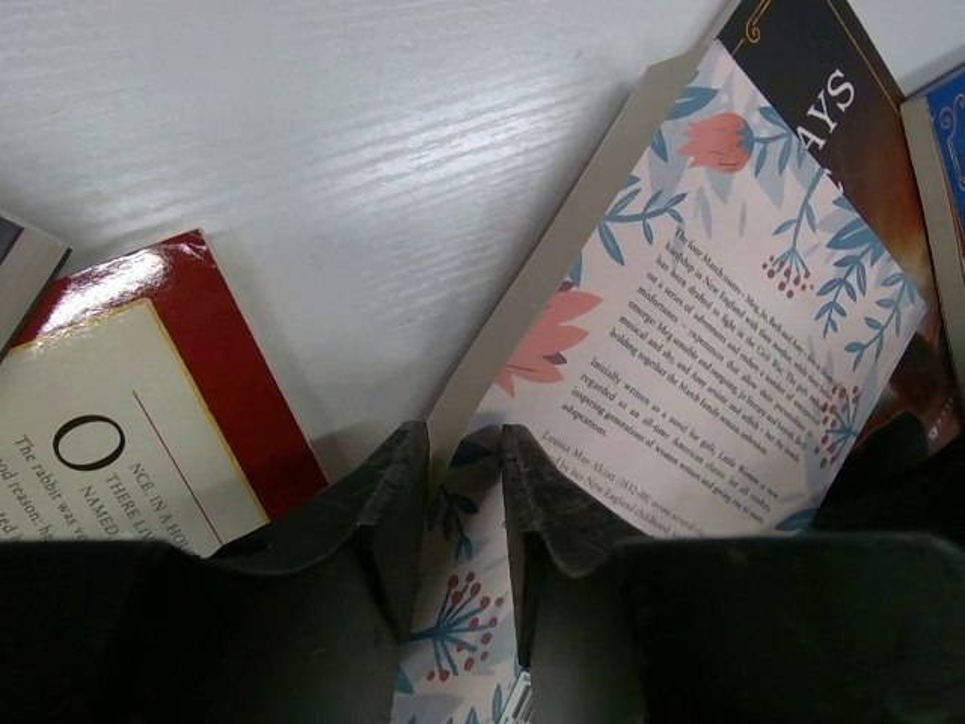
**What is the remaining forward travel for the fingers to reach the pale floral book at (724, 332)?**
3.0 cm forward.

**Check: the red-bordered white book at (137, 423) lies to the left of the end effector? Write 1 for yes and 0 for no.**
1

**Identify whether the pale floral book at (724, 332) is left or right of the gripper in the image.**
right

